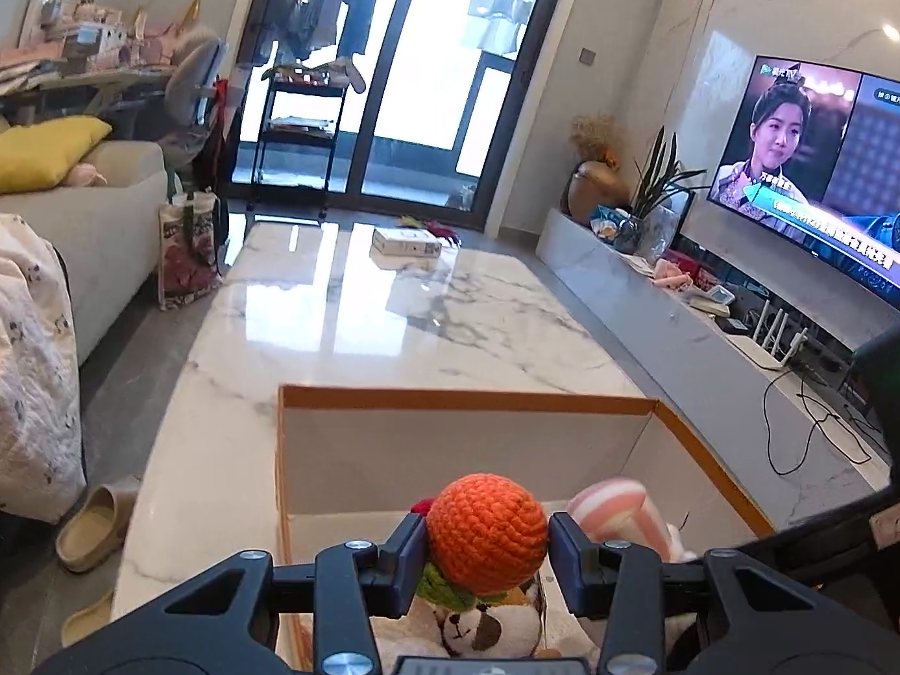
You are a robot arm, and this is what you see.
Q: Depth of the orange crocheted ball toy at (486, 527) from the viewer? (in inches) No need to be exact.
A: 5in from the camera.
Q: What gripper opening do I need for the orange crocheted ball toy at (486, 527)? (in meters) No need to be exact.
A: Around 0.03m across.
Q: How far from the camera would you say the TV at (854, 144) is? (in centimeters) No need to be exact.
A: I'd estimate 100cm.
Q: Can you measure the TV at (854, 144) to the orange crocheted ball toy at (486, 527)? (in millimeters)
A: Roughly 1647mm in a straight line.
